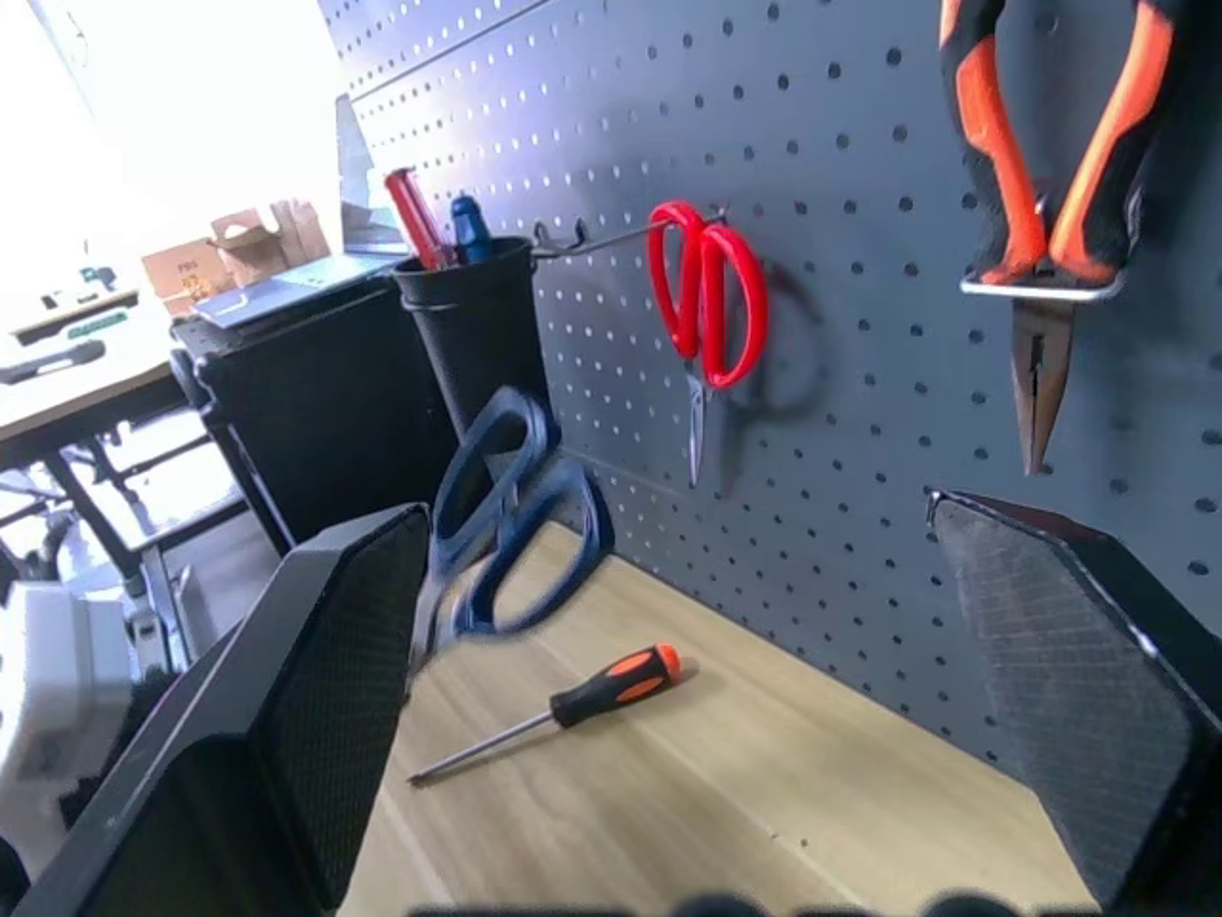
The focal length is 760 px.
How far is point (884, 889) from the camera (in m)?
0.327
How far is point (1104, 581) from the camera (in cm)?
7.3
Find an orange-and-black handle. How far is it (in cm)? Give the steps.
Location: (642, 673)
Edges: (552, 710), (678, 660)
Size in pixels = √((678 - 552)² + (710 - 660)²) = 136 px
Actual size ≈ 8.3 cm
Distance from the camera = focal length · actual size / size in pixels = 760 · 8.3 / 136 = 46.4 cm
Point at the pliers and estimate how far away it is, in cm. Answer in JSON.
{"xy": [1066, 266], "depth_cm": 20.3}
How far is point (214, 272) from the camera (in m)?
1.390
